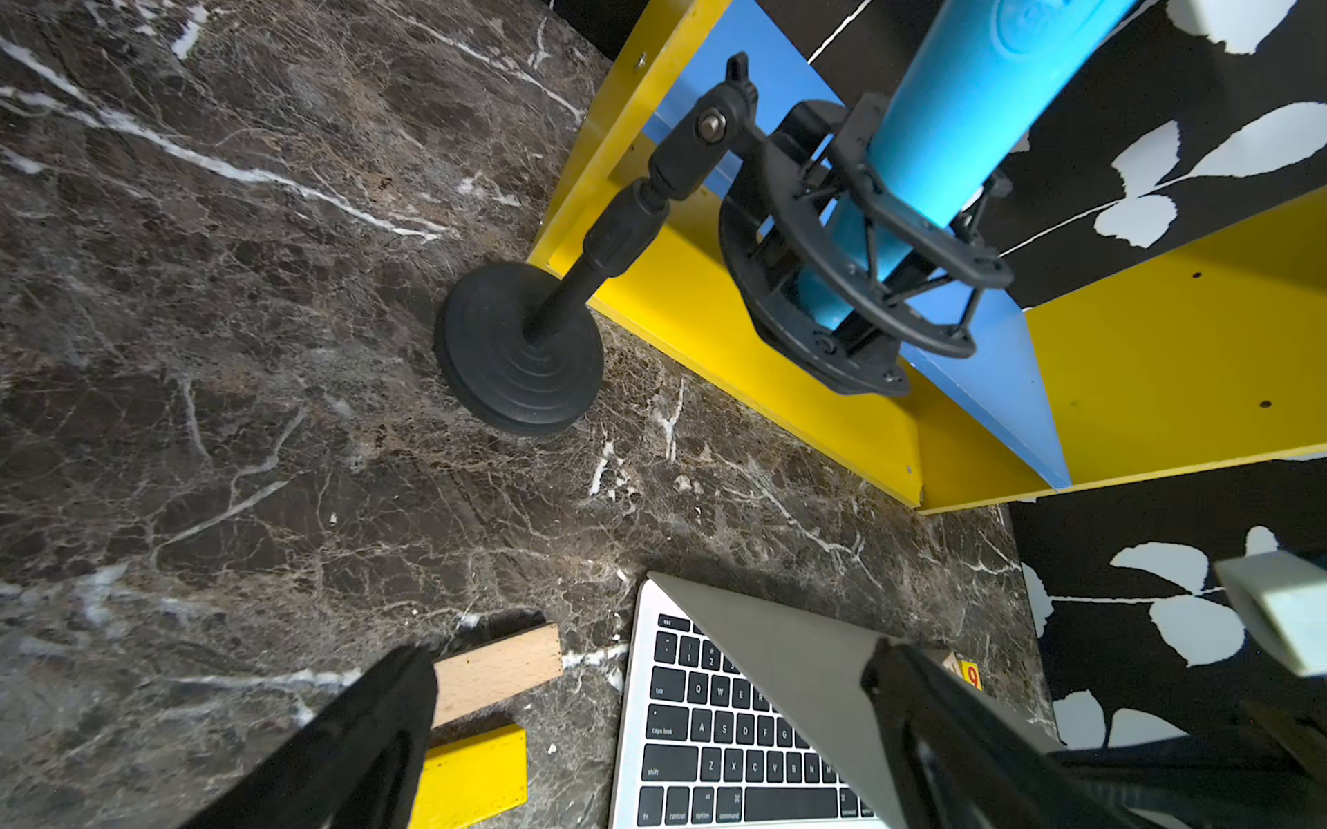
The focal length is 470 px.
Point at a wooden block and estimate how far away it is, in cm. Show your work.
Position in the image: (486, 675)
Edge pixels: (483, 646), (503, 698)
Size in the image = sqrt((503 - 483)^2 + (698 - 646)^2) = 56 px
Real size ≈ 2.6 cm
Distance from the camera = focal length * real size / size in the image = 470 * 2.6 / 56 = 21.8 cm
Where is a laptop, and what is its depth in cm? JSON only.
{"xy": [748, 740], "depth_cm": 31.1}
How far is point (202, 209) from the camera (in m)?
0.227
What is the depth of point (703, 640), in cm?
31.3
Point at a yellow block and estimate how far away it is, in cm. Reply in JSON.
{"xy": [472, 781], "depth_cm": 20.9}
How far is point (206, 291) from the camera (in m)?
0.218
